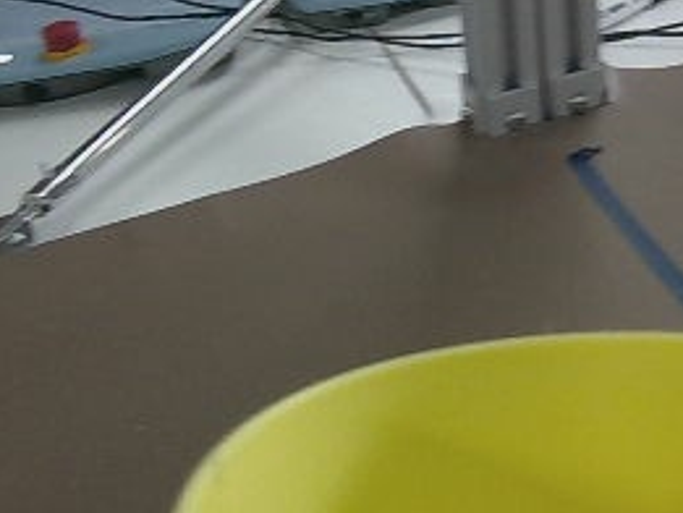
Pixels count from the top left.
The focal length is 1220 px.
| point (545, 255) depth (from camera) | 505 mm |
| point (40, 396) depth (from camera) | 482 mm |
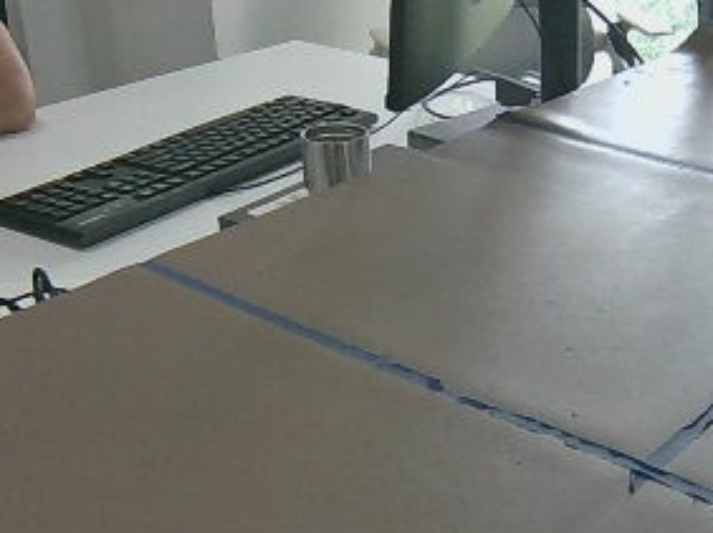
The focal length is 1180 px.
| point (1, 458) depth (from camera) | 604 mm |
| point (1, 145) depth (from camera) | 1353 mm |
